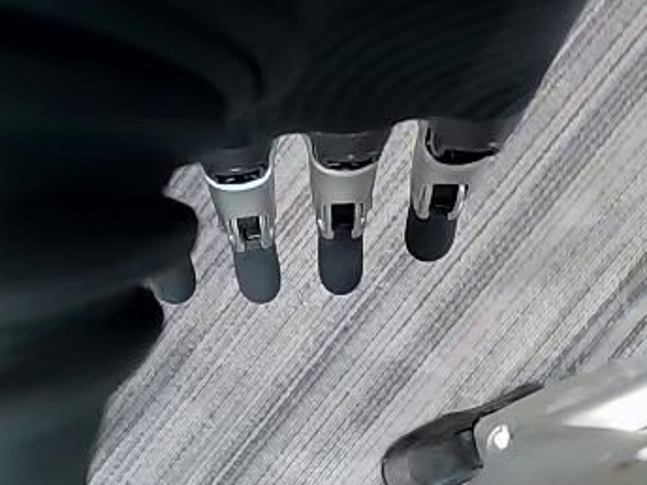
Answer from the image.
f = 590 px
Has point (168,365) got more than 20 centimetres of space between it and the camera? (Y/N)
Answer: Y
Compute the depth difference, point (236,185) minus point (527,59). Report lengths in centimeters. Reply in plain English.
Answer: 5.8 centimetres more distance.
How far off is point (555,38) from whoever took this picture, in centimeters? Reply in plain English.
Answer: Around 8.9 centimetres.
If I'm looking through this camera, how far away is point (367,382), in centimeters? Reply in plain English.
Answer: Its depth is about 57.6 centimetres.
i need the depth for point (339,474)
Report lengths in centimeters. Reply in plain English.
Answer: I'd estimate 57.2 centimetres.
